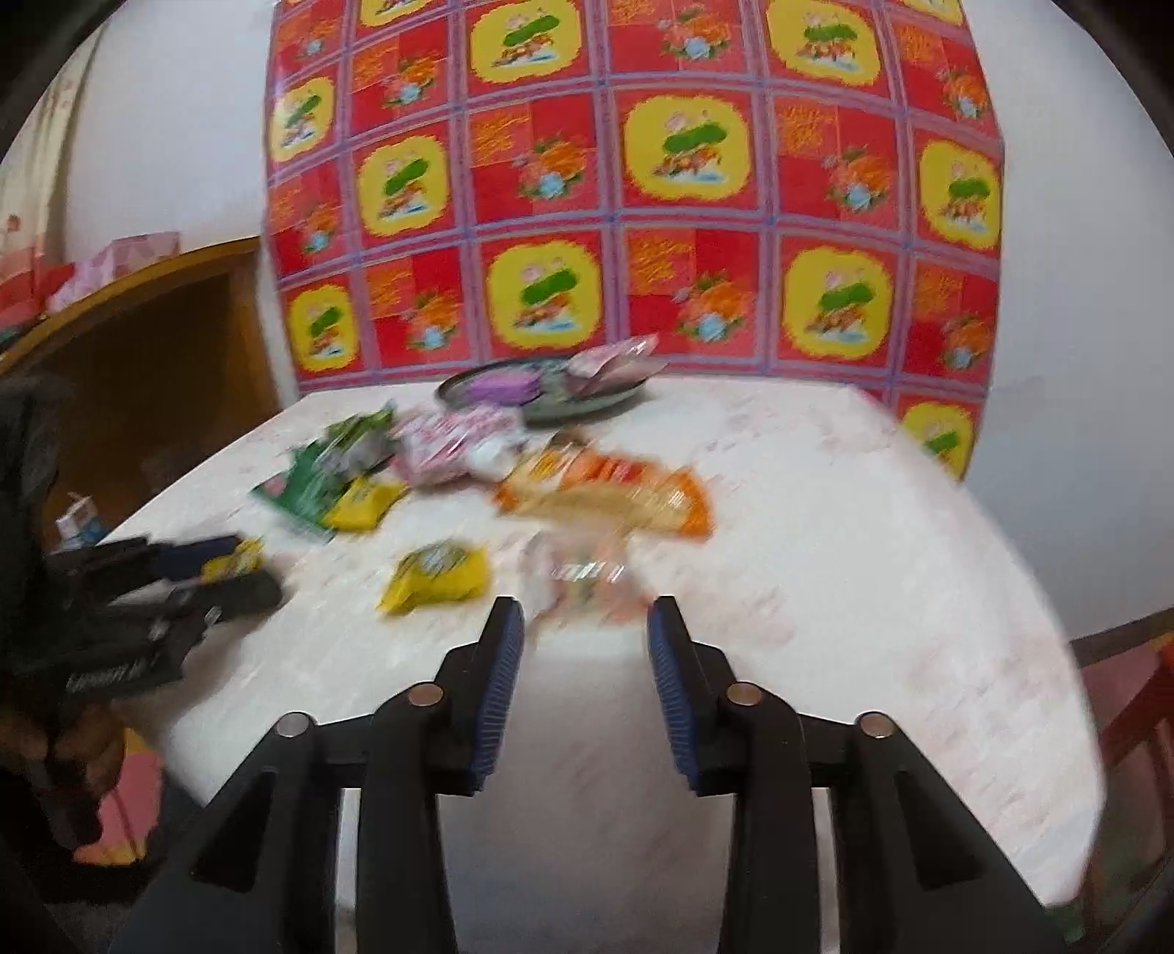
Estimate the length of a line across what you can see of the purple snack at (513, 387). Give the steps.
Actual size: about 6.3 cm
Edges: (464, 387), (540, 387)
Size in the image = 540 - 464 = 76 px
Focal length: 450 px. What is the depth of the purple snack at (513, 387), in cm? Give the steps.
Depth = focal length * actual size / size in the image = 450 * 6.3 / 76 = 37.3 cm
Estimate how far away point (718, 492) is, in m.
0.22
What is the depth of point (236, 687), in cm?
12.2
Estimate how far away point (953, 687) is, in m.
0.10
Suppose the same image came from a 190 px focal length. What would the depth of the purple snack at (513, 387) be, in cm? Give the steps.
Depth = focal length * actual size / size in the image = 190 * 6.3 / 76 = 15.8 cm
